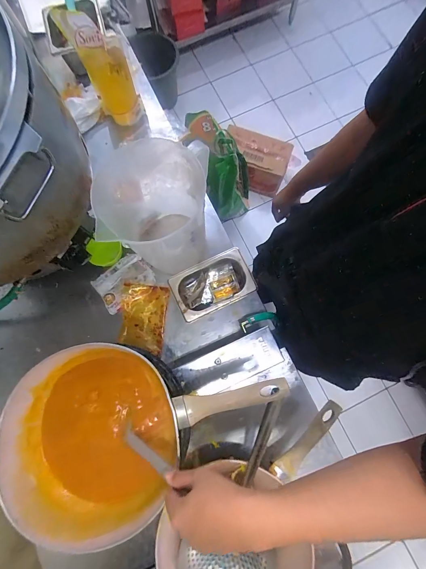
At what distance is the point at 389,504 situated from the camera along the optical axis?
12.30 inches

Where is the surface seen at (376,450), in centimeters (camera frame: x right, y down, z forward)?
(22.4, 22.6, 37.9)

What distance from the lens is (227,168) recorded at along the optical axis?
1.084 metres

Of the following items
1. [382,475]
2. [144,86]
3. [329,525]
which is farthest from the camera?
[144,86]

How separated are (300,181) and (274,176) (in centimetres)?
83.2

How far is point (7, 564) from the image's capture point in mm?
792

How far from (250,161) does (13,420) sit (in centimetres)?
131.5

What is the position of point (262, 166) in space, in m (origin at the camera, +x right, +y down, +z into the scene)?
(0.245, -0.579, 1.365)

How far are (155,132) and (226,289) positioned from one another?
49.2 cm

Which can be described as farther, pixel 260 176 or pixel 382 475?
pixel 260 176

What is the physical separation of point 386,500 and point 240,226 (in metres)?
1.372

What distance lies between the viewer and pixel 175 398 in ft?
1.546

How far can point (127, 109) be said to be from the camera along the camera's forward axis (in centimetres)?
76.0

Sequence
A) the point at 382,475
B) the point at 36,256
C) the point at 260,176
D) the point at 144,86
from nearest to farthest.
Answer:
1. the point at 382,475
2. the point at 36,256
3. the point at 144,86
4. the point at 260,176

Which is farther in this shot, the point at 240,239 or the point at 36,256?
the point at 240,239

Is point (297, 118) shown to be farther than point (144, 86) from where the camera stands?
Yes

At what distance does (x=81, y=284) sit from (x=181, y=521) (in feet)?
1.812

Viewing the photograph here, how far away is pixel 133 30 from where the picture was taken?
56.59 inches

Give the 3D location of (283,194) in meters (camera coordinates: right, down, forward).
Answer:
(0.190, -0.242, 0.751)

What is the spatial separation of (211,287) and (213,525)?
15.77 inches

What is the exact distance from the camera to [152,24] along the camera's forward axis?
1.499 meters

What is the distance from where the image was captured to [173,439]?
0.498 meters

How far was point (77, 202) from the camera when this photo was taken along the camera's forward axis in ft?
1.864
